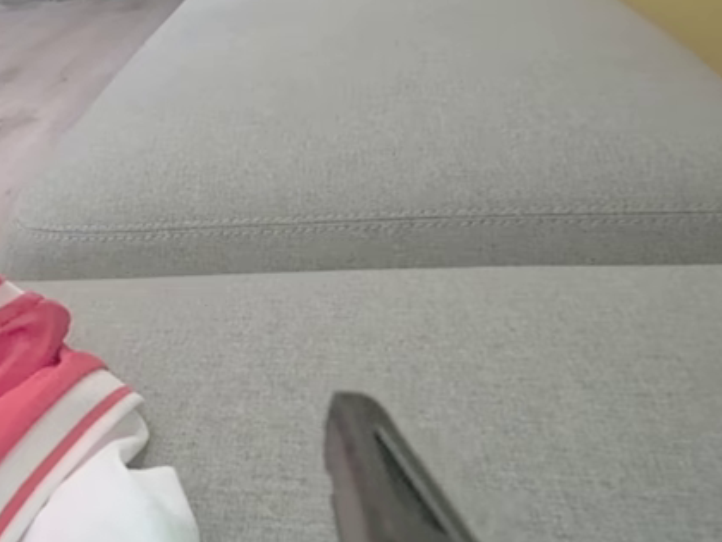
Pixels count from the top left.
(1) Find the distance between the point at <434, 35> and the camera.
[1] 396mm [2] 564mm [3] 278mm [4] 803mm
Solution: 4
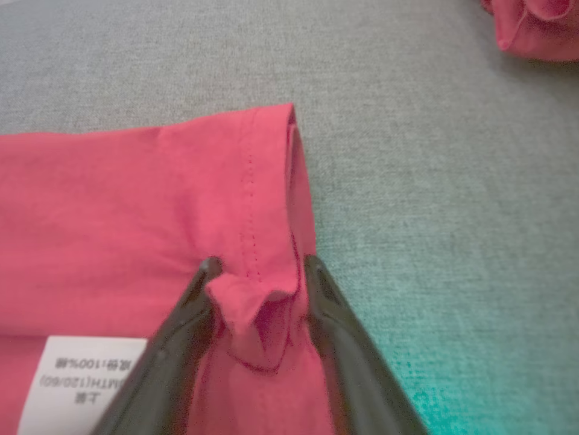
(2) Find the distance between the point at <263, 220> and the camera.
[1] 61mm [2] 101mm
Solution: 2
